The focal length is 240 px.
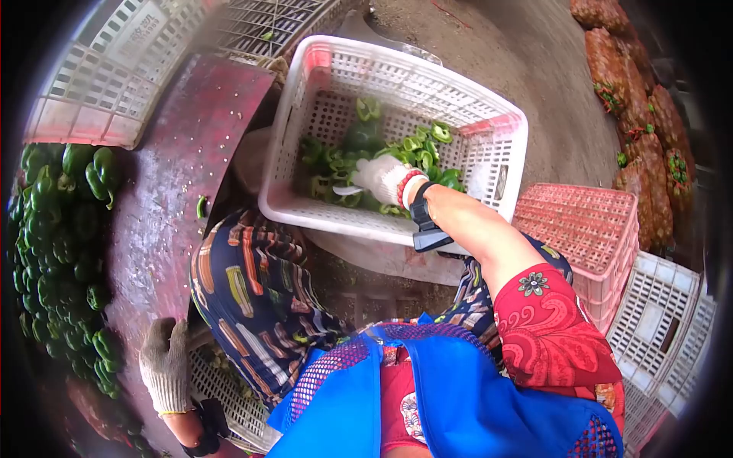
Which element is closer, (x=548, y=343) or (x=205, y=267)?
(x=548, y=343)

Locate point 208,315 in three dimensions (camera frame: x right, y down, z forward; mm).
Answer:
(-186, 88, 225)

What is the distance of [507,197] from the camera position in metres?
0.456

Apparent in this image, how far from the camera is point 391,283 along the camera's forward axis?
0.751m

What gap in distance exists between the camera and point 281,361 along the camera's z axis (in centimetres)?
27.2

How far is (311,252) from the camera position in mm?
696

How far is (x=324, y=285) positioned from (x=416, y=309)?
33.6cm

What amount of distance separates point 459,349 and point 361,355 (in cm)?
10.3

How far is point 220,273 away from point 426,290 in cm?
68.3

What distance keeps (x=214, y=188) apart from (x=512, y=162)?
0.593 m

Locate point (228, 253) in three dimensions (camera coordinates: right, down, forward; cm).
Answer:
(-15.3, 1.4, 23.2)

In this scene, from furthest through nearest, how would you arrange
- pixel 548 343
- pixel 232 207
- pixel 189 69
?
pixel 232 207 → pixel 189 69 → pixel 548 343

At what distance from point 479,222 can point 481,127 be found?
0.441m

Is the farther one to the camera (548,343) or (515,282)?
(515,282)

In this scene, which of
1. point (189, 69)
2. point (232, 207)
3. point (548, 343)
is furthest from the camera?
point (232, 207)

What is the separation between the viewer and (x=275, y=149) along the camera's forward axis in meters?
0.356

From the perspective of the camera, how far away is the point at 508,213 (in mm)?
457

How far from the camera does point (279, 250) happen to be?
0.333 meters

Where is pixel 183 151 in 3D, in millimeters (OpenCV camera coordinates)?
(-288, -142, 269)

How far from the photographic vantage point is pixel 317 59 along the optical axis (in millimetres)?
372

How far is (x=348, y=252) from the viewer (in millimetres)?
696

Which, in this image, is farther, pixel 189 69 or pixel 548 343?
pixel 189 69

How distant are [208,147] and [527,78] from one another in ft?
3.795
